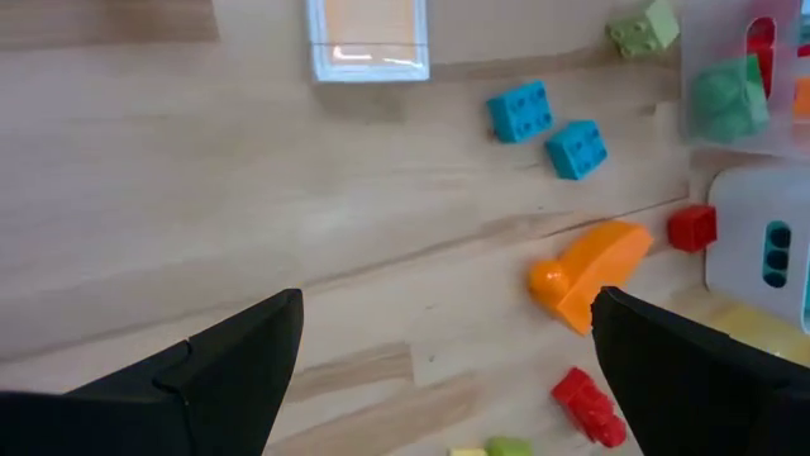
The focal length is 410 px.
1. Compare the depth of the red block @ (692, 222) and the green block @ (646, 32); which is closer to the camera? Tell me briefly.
The green block.
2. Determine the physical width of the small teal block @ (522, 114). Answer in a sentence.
I'd say 38 millimetres.
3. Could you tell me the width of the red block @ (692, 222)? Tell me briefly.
Somewhere near 40 millimetres.
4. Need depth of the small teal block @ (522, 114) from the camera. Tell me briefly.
About 264 millimetres.
